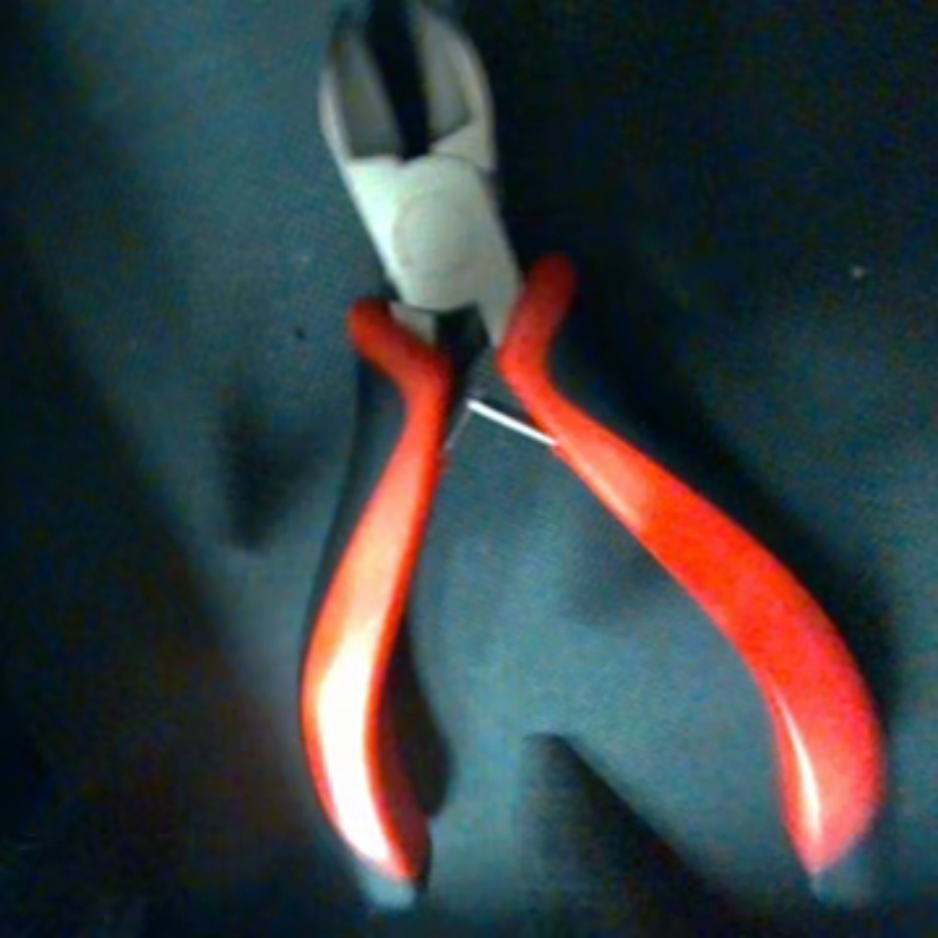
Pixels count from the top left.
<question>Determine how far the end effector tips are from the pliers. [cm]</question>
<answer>roughly 6cm</answer>
